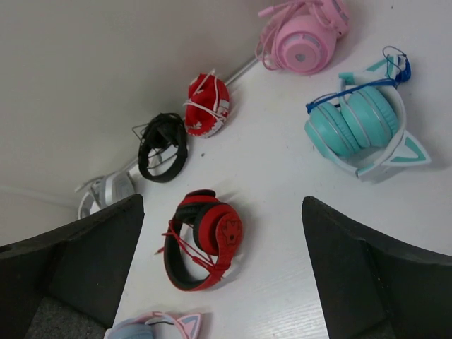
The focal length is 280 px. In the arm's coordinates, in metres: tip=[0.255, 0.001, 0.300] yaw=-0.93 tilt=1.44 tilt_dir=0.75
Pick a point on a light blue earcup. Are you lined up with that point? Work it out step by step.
Light blue earcup: at (327, 128)
Spot straight below the gripper: (379, 273)
Offset right in the picture: about -0.002 m
Offset up in the picture: about 0.180 m
Picture right, in the arm's axes = (cos(yaw), sin(yaw)) = (cos(-0.93), sin(-0.93)) = (0.598, -0.802)
Picture up, in the arm's axes = (-sin(yaw), cos(yaw)) = (0.802, 0.598)
Move = offset right * picture right + offset up * picture up = -0.002 * (0.598, -0.802) + 0.180 * (0.802, 0.598) = (0.143, 0.109) m
Goal = tip + move = (0.255, 0.001) + (0.143, 0.109) = (0.398, 0.110) m
Distance to move = sqrt(0.143^2 + 0.109^2) = 0.180 m
Lined up (within 0.02 m)? 0.180 >= 0.02, so no
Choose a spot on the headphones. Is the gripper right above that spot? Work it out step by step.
Headphones: at (215, 222)
Spot straight below the gripper: (379, 273)
Offset right in the picture: about -0.205 m
Offset up in the picture: about 0.092 m
Picture right, in the arm's axes = (cos(yaw), sin(yaw)) = (cos(-0.93), sin(-0.93)) = (0.598, -0.802)
Picture up, in the arm's axes = (-sin(yaw), cos(yaw)) = (0.802, 0.598)
Move = offset right * picture right + offset up * picture up = -0.205 * (0.598, -0.802) + 0.092 * (0.802, 0.598) = (-0.049, 0.219) m
Goal = tip + move = (0.255, 0.001) + (-0.049, 0.219) = (0.206, 0.220) m
Distance to move = sqrt((-0.049)^2 + 0.219^2) = 0.224 m
Lined up (within 0.02 m)? 0.224 >= 0.02, so no
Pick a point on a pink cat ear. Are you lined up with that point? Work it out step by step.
Pink cat ear: at (191, 321)
Spot straight below the gripper: (379, 273)
Offset right in the picture: about -0.304 m
Offset up in the picture: about -0.049 m
Picture right, in the arm's axes = (cos(yaw), sin(yaw)) = (cos(-0.93), sin(-0.93)) = (0.598, -0.802)
Picture up, in the arm's axes = (-sin(yaw), cos(yaw)) = (0.802, 0.598)
Move = offset right * picture right + offset up * picture up = -0.304 * (0.598, -0.802) + (-0.049) * (0.802, 0.598) = (-0.221, 0.215) m
Goal = tip + move = (0.255, 0.001) + (-0.221, 0.215) = (0.034, 0.216) m
Distance to move = sqrt((-0.221)^2 + 0.215^2) = 0.308 m
Lined up (within 0.02 m)? 0.308 >= 0.02, so no
